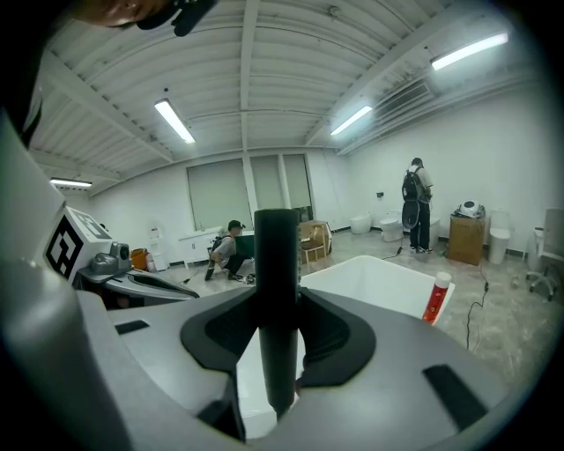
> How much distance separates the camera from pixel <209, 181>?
Pixel <209, 181> sits about 3235 mm away.
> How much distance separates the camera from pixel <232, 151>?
Pixel <232, 151> sits about 3230 mm away.
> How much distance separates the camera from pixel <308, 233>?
Pixel <308, 233> sits about 2318 mm away.
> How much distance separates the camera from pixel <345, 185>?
Pixel <345, 185> sits about 4031 mm away.
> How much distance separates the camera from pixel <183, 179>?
Pixel <183, 179> sits about 2985 mm away.
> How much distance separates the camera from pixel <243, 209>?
Pixel <243, 209> sits about 3521 mm away.
